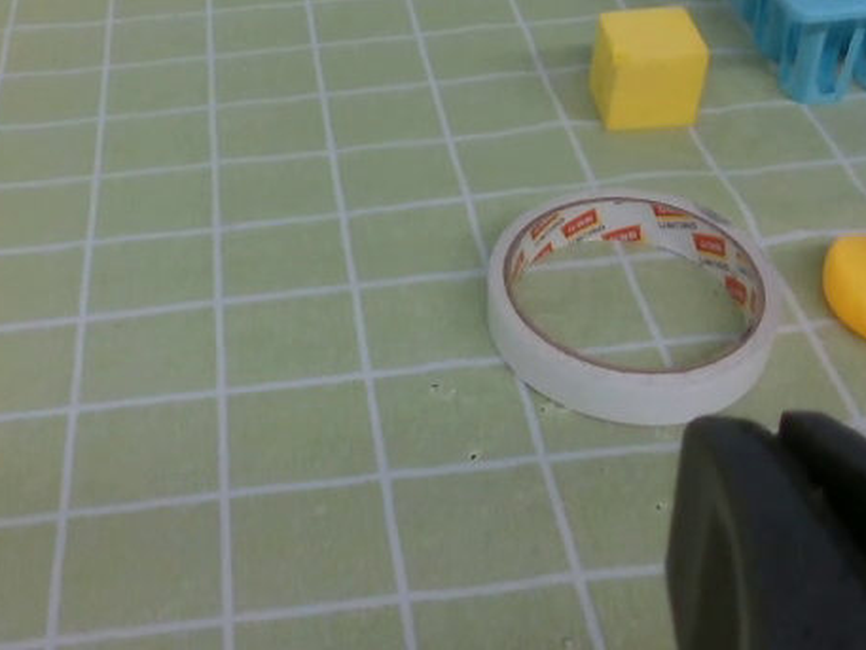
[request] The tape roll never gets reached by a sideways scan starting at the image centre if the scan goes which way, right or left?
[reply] left
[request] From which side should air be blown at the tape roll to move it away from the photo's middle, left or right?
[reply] left
